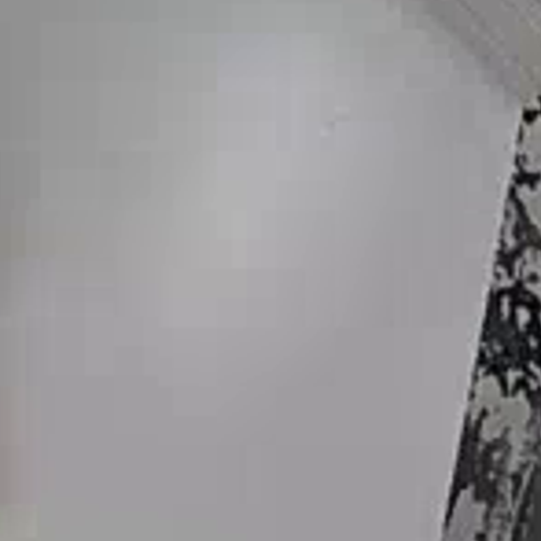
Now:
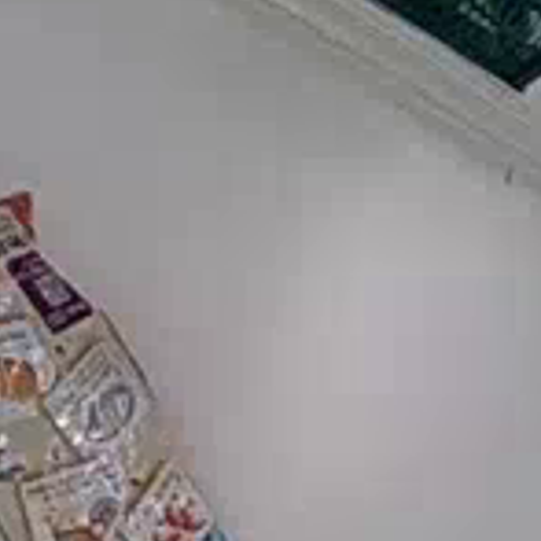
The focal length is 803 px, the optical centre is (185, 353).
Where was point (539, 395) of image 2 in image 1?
[360, 234]
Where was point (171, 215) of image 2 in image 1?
out of view
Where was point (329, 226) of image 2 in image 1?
out of view
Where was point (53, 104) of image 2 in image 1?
out of view
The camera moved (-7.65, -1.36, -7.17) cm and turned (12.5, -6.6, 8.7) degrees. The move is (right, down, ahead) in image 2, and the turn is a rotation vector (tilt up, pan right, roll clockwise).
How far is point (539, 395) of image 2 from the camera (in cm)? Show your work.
Same point in image 1: (360, 234)
Lens distortion: small
Corrected for the turn = (360, 234) rotated by (-12.5, 6.6, -8.7) degrees = (450, 376)
Disparity in x = 450 - 539 = -89 px
Pixels from centre = 450 - 185 = 265 px
Depth = (focal length * move right - pixels from centre * move ahead) / disparity = (803 * (-7.65) - 265 * (-7.17)) / (-89) = (-6142.95 - (-1900.05)) / (-89) = -4242.9 / (-89) = 47.7 cm
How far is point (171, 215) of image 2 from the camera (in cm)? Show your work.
Same point in image 1: out of view, so can't triangulate
Depth by eye ≈ 37.5 cm
